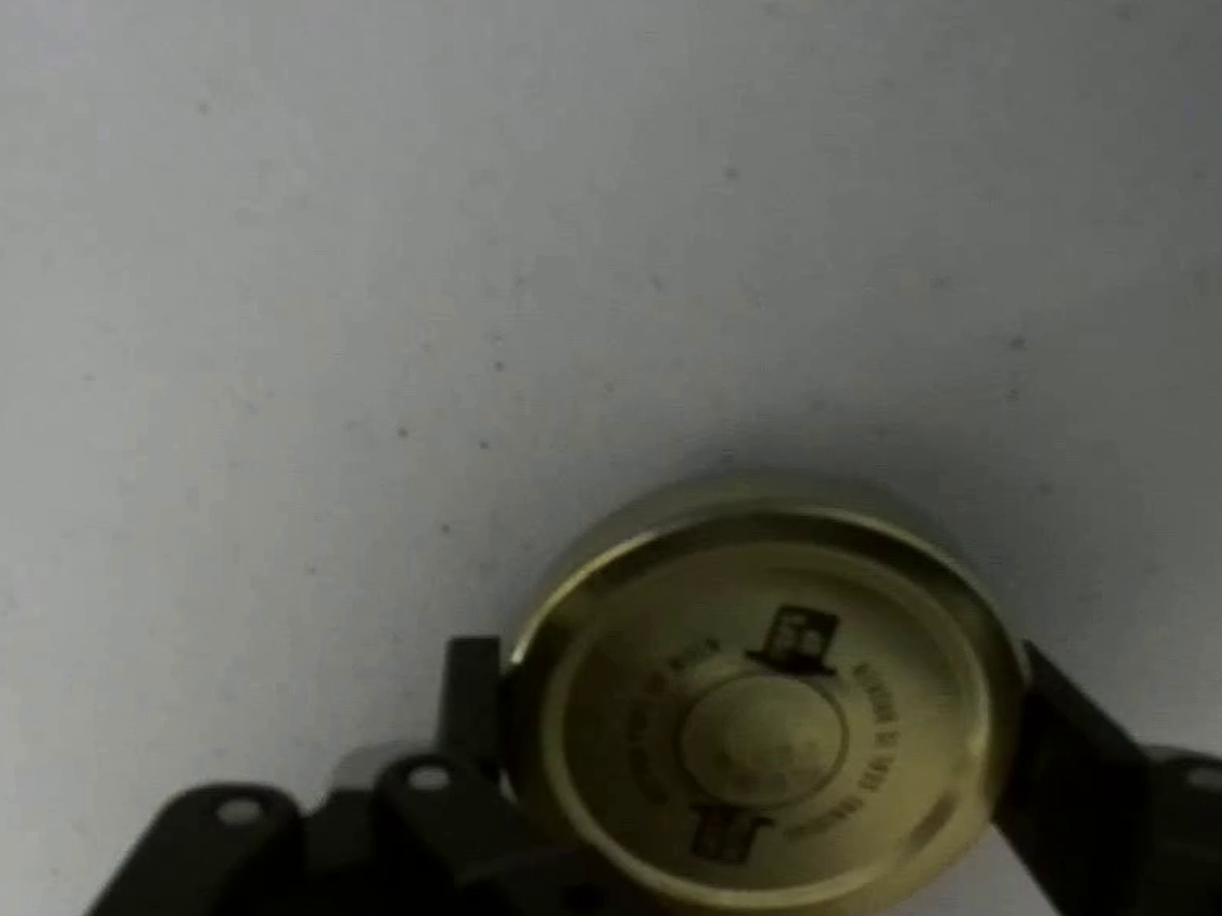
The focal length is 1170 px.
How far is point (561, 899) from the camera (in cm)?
9.4
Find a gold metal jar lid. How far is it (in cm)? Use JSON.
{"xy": [767, 661], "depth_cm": 14.5}
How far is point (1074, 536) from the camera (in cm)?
15.9
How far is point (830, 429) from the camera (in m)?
0.157
